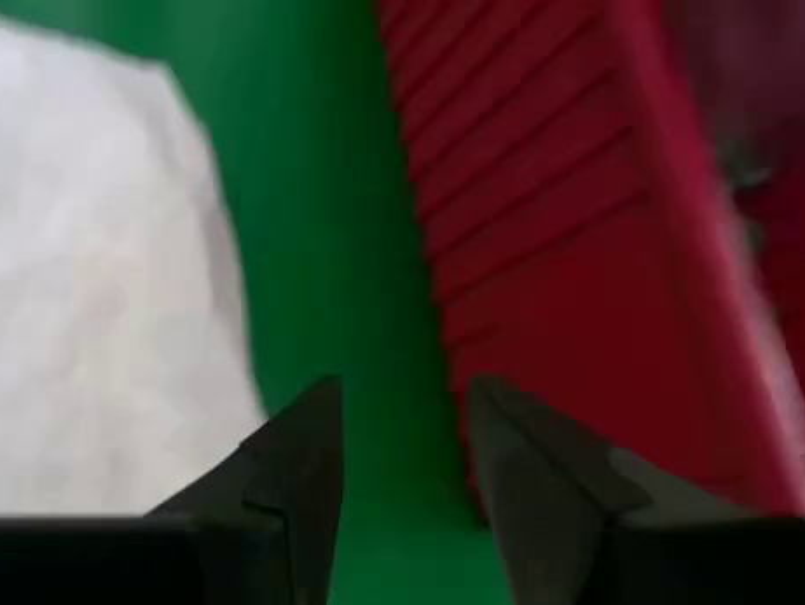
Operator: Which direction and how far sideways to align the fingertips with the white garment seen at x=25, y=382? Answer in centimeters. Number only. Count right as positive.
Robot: -12.9
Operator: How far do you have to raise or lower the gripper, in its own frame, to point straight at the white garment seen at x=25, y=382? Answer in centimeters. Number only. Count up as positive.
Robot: -3.7
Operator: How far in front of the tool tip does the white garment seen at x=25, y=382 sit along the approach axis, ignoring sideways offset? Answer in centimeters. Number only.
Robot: 8.4
